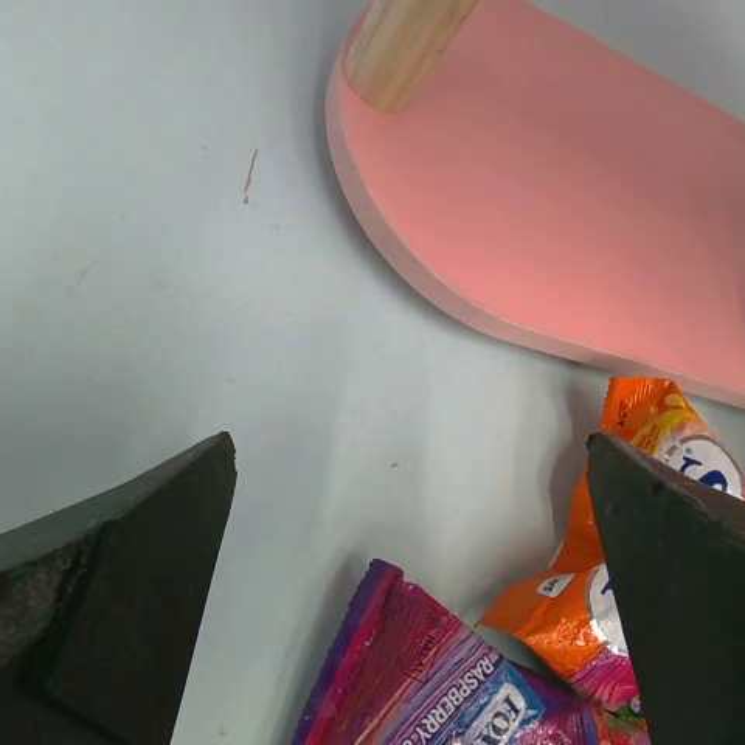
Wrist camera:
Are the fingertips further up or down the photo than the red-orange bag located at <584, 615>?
The fingertips are further up in the photo.
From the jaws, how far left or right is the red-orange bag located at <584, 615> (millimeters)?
About 58 mm right.
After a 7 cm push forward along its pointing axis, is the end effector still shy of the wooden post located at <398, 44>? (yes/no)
yes
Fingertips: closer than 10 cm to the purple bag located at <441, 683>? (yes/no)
yes
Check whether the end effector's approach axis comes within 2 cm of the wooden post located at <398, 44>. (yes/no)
no
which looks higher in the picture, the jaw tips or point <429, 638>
The jaw tips are higher in the picture.
